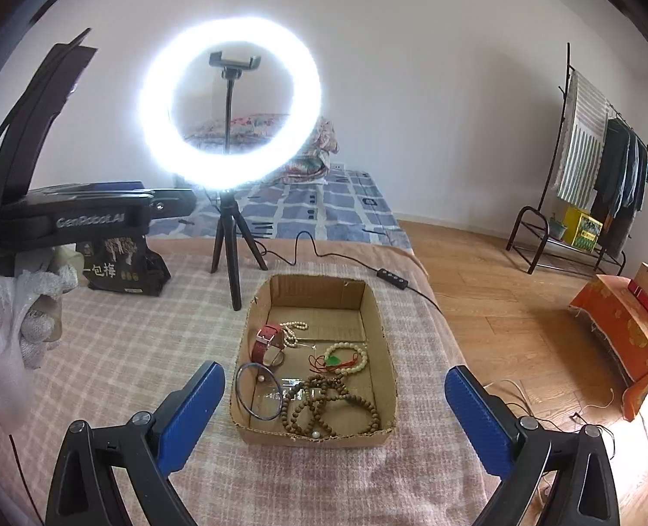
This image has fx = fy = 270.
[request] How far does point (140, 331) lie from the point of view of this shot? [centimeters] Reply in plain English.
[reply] Its depth is about 36.5 centimetres.
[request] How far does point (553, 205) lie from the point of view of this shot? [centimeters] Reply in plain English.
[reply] Its depth is about 139.7 centimetres.
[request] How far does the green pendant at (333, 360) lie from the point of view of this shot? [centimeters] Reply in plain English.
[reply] Its depth is about 35.2 centimetres.
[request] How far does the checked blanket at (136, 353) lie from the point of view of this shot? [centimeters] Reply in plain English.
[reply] Its depth is about 32.6 centimetres.
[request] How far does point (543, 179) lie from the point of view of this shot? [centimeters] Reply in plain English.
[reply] Its depth is about 150.5 centimetres.
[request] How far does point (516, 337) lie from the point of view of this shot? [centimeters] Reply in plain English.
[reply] Its depth is about 86.7 centimetres.
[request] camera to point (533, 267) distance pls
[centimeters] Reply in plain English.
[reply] Close to 132.6 centimetres.
